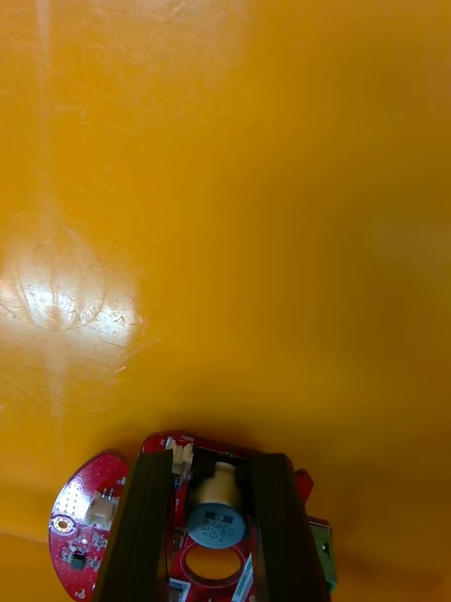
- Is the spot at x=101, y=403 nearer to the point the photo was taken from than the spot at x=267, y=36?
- no
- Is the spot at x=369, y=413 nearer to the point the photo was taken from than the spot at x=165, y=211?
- no
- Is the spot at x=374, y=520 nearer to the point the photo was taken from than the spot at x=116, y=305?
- no
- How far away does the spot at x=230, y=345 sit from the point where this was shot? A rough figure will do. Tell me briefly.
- About 9 centimeters.
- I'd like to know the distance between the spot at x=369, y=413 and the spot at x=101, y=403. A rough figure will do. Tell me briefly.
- Somewhere around 8 centimeters.
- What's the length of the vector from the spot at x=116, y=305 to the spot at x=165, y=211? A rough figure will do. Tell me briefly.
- About 3 centimeters.
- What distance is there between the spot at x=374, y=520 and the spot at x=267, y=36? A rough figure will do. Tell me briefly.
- 14 centimeters or so.
